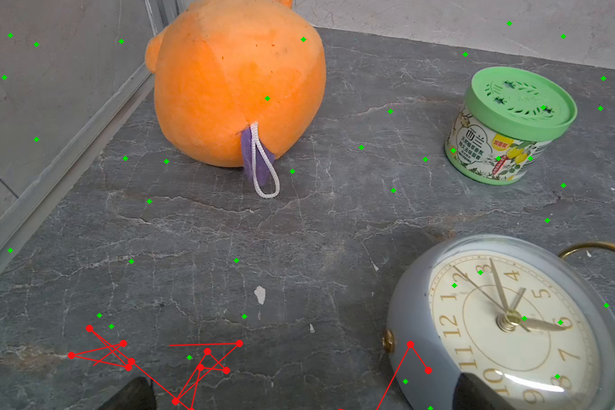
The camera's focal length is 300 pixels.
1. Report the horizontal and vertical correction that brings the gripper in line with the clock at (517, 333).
Right by 80 mm, then up by 3 mm.
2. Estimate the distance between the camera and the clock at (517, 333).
113 mm.
